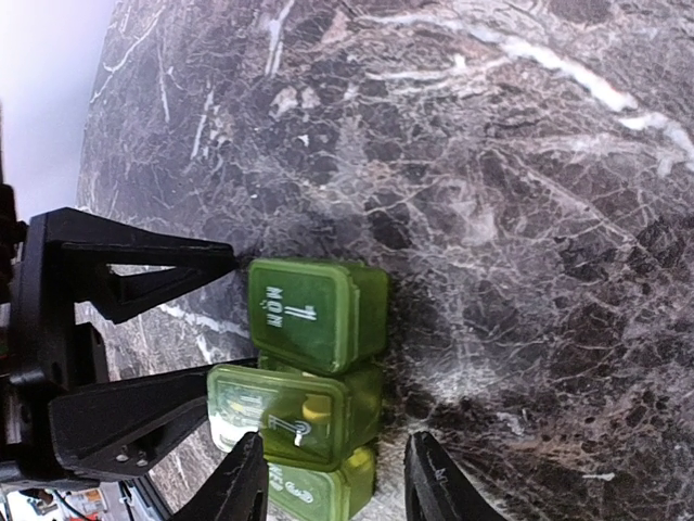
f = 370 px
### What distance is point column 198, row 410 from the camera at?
12.6 centimeters.

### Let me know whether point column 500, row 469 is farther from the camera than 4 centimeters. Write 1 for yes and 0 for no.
1

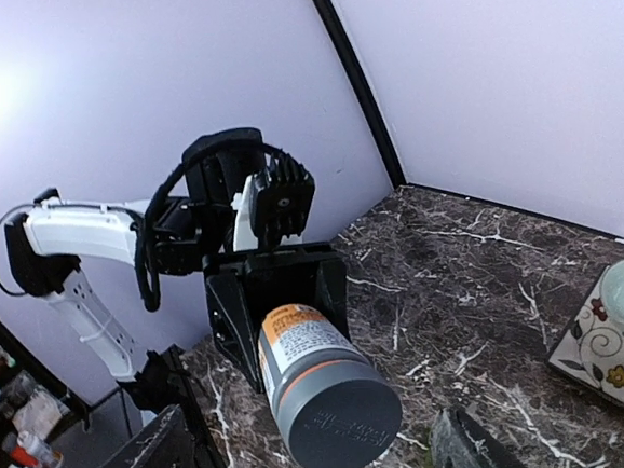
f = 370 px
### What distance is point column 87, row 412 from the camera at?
69.9 centimeters.

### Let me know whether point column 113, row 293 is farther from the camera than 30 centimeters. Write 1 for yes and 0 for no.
1

